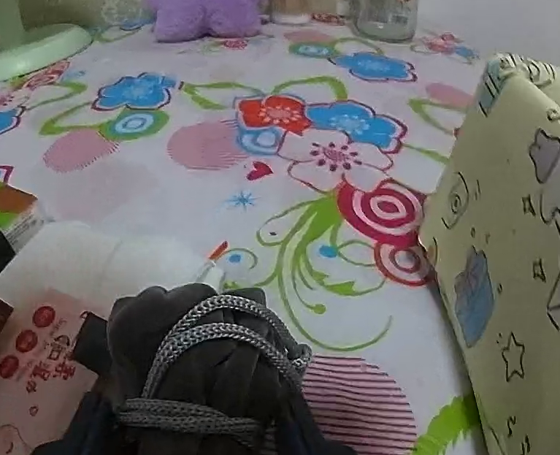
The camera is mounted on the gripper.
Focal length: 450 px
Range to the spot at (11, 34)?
0.438 metres
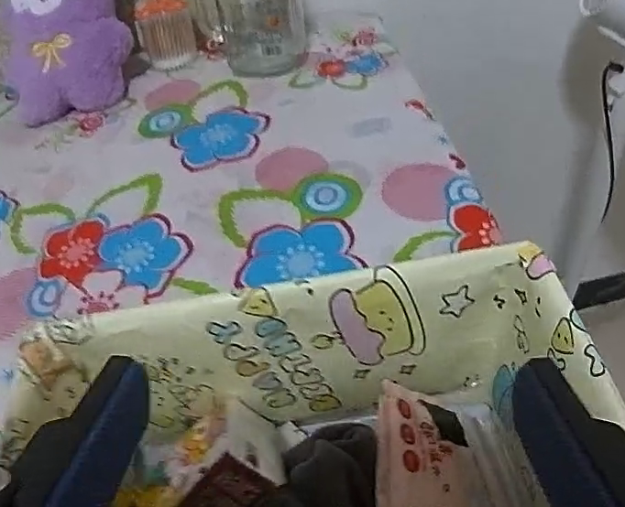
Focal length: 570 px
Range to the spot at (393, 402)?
0.202 metres
